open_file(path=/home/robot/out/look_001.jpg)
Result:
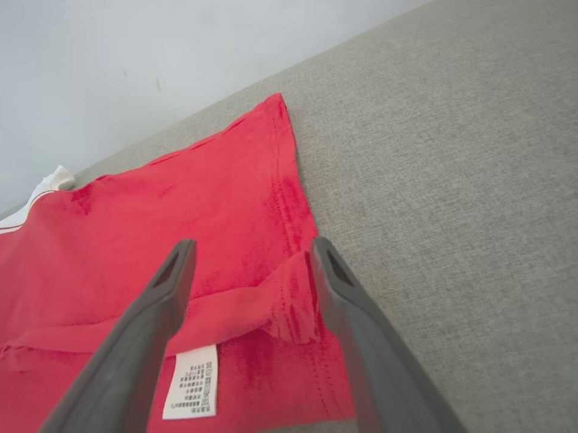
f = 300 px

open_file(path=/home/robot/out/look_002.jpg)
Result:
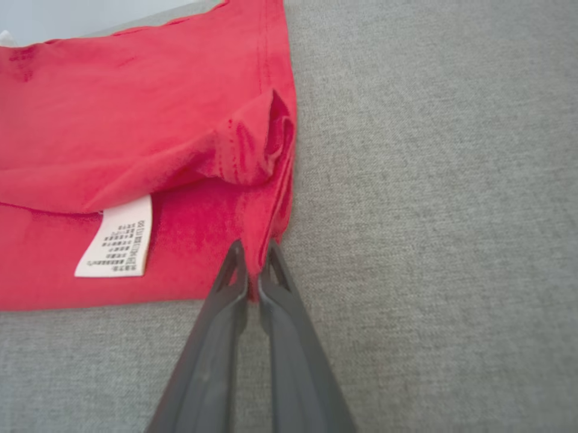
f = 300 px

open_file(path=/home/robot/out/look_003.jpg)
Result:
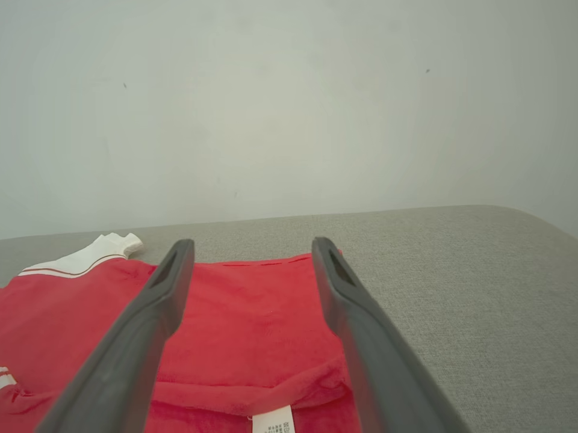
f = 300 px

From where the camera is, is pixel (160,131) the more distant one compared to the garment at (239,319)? yes
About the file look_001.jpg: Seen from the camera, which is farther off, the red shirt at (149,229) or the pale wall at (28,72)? the pale wall
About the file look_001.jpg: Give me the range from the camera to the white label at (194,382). 132 millimetres
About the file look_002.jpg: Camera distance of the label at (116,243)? 112 millimetres
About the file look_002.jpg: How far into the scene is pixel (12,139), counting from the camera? 159 millimetres
